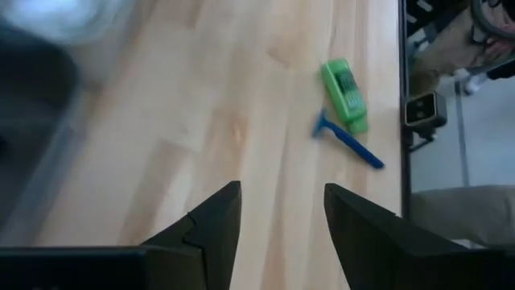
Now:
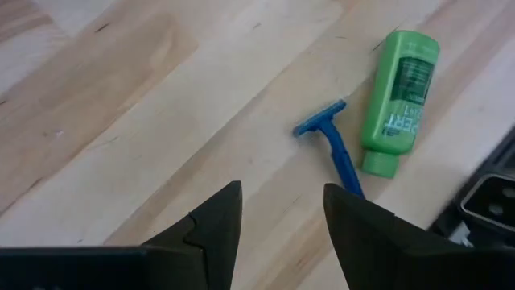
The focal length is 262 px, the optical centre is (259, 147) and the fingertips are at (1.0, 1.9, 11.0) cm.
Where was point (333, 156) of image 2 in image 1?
[337, 135]
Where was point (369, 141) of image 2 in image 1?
[347, 118]
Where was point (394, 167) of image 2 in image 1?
[365, 123]
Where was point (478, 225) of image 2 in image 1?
[420, 128]
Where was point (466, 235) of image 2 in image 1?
[419, 136]
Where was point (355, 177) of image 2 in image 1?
[353, 139]
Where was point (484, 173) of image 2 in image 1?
[404, 102]
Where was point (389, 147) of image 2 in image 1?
[356, 115]
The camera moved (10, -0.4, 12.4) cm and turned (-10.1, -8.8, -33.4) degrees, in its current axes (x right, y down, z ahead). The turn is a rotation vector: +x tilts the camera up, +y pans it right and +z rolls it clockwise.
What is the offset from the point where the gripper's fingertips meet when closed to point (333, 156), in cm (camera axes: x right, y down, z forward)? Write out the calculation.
In image 1: (337, 135)
Lens distortion: small
With the camera's turn undone = (337, 135) rotated by (10.1, 8.8, 33.4) degrees = (389, 149)
Shift in x = 389 − 333 = 56 px
Pixels from centre = 389 − 259 = 130 px
Depth = (focal length × move right − pixels from centre × move ahead) ÷ shift = (262 × 10 − 130 × 12.4) ÷ 56 = (2620 − 1612) ÷ 56 = 1008 ÷ 56 = 18.0 cm
Right of the camera = (x − centre x) × depth ÷ focal length = (333 − 259) × 18.0 ÷ 262 = 5.1 cm
Down from the camera = (y − centre y) × depth ÷ focal length = (156 − 147) × 18.0 ÷ 262 = 0.6 cm
From the fingertips = (right, down, depth) − fingertips = (5.1, 0.6, 18.0) − (1.0, 1.9, 11.0) = (4.1, -1.3, 7.0) cm
Would the fingertips close on that exact spot? no
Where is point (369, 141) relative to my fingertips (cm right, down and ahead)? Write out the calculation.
In image 1: (347, 118)
Lens distortion: small
With the camera's turn undone = (347, 118) rotated by (10.1, 8.8, 33.4) degrees = (410, 140)
Shift in x = 410 − 369 = 41 px
Pixels from centre = 410 − 259 = 151 px
Depth = (focal length × move right − pixels from centre × move ahead) ÷ shift = (262 × 10 − 151 × 12.4) ÷ 41 = (2620 − 1872.4) ÷ 41 = 747.6 ÷ 41 = 18.2 cm
Right of the camera = (x − centre x) × depth ÷ focal length = (369 − 259) × 18.2 ÷ 262 = 7.6 cm
Down from the camera = (y − centre y) × depth ÷ focal length = (141 − 147) × 18.2 ÷ 262 = -0.4 cm
From the fingertips = (right, down, depth) − fingertips = (7.6, -0.4, 18.2) − (1.0, 1.9, 11.0) = (6.6, -2.3, 7.2) cm
Would the fingertips close on that exact spot? no
